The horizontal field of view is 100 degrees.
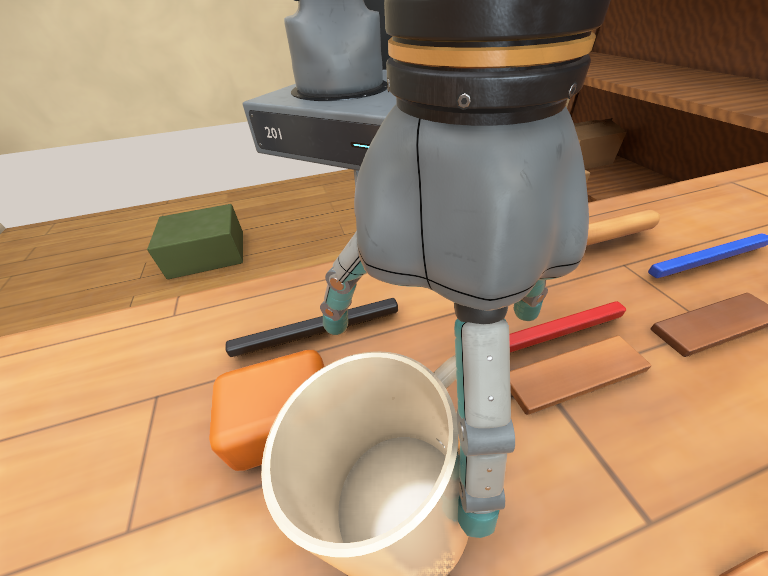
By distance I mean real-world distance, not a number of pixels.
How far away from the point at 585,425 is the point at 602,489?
43 millimetres

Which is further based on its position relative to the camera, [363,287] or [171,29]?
[171,29]

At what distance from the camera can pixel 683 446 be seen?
0.232m

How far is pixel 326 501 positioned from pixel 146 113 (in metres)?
4.069

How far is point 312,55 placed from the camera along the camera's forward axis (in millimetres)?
463

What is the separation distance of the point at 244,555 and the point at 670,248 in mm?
524

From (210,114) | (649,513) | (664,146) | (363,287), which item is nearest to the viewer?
(649,513)

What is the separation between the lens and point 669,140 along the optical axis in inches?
73.87

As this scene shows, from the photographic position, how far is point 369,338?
31.6 cm

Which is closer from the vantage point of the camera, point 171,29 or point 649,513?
point 649,513

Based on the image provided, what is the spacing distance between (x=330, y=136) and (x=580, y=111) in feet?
8.710

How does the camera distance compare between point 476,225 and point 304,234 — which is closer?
point 476,225

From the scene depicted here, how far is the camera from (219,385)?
229 mm

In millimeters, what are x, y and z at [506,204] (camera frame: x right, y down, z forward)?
(35, -24, 92)

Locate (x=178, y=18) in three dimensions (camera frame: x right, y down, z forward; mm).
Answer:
(-1742, -2285, 2755)

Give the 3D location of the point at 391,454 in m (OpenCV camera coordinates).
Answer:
(0.005, 0.116, 0.227)

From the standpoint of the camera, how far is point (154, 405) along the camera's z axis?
0.274 metres

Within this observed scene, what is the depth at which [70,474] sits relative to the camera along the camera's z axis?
237 millimetres

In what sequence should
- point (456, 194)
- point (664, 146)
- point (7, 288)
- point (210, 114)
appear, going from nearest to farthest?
point (456, 194), point (7, 288), point (664, 146), point (210, 114)

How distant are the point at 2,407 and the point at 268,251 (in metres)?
1.442

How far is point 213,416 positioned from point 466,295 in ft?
0.637

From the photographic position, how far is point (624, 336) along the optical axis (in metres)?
0.305

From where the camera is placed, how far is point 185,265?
1.512 metres
